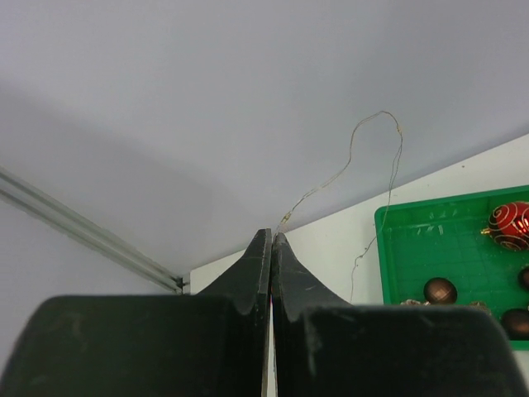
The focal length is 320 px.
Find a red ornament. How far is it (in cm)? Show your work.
Location: (507, 229)
Endpoints: (505, 204), (505, 246)
Apparent size = 246 - 204 = 42 px
Actual size ≈ 6.6 cm
Distance from the camera = focal length · actual size / apparent size = 320 · 6.6 / 42 = 50.3 cm
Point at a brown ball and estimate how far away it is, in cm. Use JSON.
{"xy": [440, 291], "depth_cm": 49.4}
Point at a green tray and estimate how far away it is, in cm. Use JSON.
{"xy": [431, 239], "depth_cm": 58.5}
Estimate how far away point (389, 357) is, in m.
0.030
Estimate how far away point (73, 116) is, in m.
0.450
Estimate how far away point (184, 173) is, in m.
0.562
